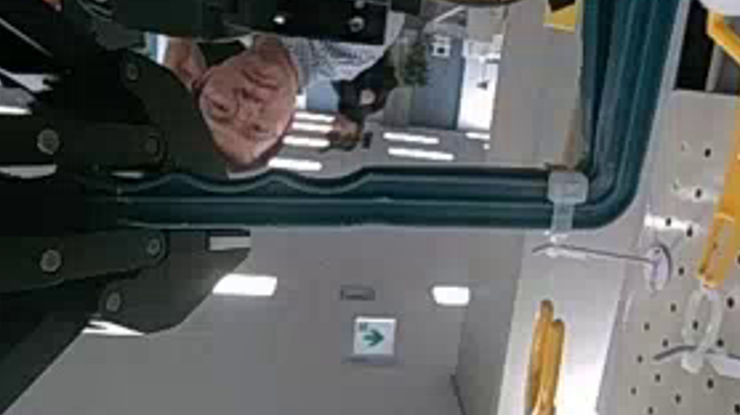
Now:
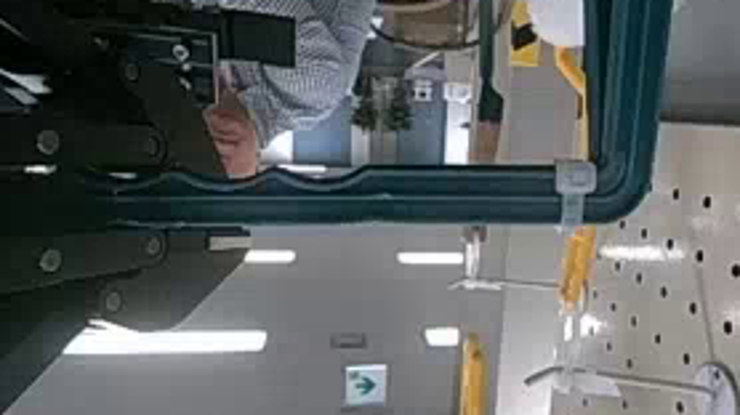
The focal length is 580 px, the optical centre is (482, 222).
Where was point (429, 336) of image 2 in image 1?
[437, 293]
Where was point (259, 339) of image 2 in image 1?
[269, 284]
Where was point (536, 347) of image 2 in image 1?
hidden
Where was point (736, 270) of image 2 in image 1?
out of view
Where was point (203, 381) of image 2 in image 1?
[214, 322]
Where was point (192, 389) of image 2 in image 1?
[204, 329]
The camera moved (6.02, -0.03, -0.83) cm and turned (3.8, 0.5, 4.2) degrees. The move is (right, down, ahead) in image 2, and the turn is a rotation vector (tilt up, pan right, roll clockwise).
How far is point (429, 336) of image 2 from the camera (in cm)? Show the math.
In image 1: (437, 293)
Lens distortion: small
With the camera's turn undone = (437, 293) rotated by (-3.8, -0.5, -4.2) degrees = (438, 336)
Shift in x = 438 - 429 = 9 px, too small to triangulate
Depth by eye ≈ 360.5 cm
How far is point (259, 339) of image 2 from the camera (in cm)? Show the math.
In image 1: (269, 284)
Lens distortion: small
With the camera's turn undone = (269, 284) rotated by (-3.8, -0.5, -4.2) degrees = (268, 339)
Shift in x = 268 - 259 = 9 px, too small to triangulate
Depth by eye ≈ 339.8 cm
